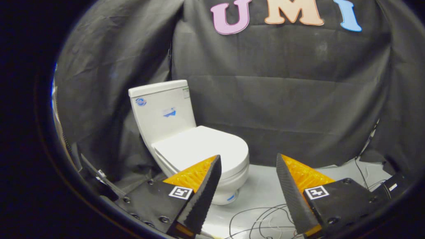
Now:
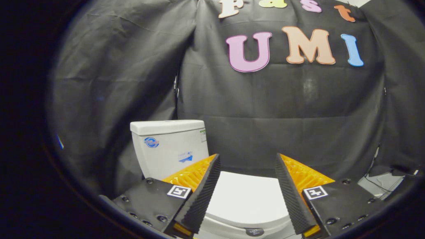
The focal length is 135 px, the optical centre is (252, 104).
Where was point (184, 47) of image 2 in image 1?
[175, 20]
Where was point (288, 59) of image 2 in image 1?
[266, 20]
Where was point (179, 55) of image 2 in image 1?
[170, 28]
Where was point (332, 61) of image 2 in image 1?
[320, 22]
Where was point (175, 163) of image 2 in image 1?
[160, 117]
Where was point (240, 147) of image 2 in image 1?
[224, 104]
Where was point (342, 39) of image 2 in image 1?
[334, 3]
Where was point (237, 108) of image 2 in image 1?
[221, 68]
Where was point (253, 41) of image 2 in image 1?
[234, 7]
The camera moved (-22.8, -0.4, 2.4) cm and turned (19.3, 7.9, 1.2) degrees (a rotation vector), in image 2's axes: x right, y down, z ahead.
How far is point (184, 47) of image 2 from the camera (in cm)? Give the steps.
Same point in image 1: (175, 20)
Lens distortion: too large to triangulate
Estimated depth ≈ 78.7 cm
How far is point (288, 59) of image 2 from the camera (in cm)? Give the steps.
Same point in image 1: (266, 20)
Lens distortion: too large to triangulate
Estimated depth ≈ 73.9 cm
